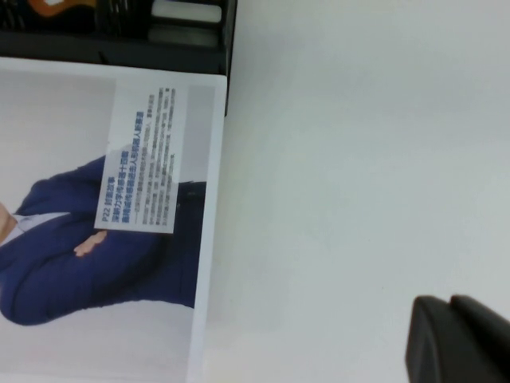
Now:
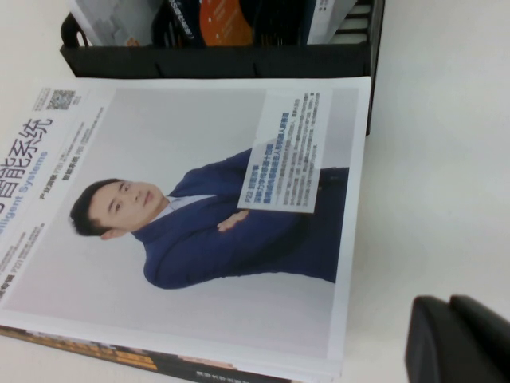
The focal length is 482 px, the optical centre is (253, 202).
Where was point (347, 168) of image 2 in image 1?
[204, 183]
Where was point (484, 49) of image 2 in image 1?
[338, 16]
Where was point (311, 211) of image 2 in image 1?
[171, 231]
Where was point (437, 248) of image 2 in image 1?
[285, 237]
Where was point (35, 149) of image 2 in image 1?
out of view
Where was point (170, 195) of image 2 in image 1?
[17, 212]
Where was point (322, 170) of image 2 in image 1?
[180, 184]
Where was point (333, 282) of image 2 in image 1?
[192, 306]
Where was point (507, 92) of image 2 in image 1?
[354, 69]
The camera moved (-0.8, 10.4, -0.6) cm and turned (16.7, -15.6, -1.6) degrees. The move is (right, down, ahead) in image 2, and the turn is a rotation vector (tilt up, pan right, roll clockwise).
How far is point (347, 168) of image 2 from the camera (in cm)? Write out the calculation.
Match in image 1: (204, 183)
Lens distortion: small
With the camera's turn undone = (204, 183) rotated by (-16.7, 15.6, 1.6) degrees = (336, 328)
Parallax in y = 328 - 168 = 160 px
Pixels from centre = 328 - 202 = 126 px
Depth = (focal length × move down - pixels from centre × move ahead) / parallax = (482 × 10.4 - 126 × (-0.6)) / 160 = (5012.8 - (-75.6)) / 160 = 5088.4 / 160 = 31.8 cm
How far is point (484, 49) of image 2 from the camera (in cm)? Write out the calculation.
Match in image 1: (338, 16)
Lens distortion: small
With the camera's turn undone = (338, 16) rotated by (-16.7, 15.6, 1.6) degrees = (477, 161)
Parallax in y = 161 - 49 = 112 px
Pixels from centre = 161 - 202 = -41 px
Depth = (focal length × move down - pixels from centre × move ahead) / parallax = (482 × 10.4 - (-41) × (-0.6)) / 112 = (5012.8 - 24.6) / 112 = 4988.2 / 112 = 44.5 cm
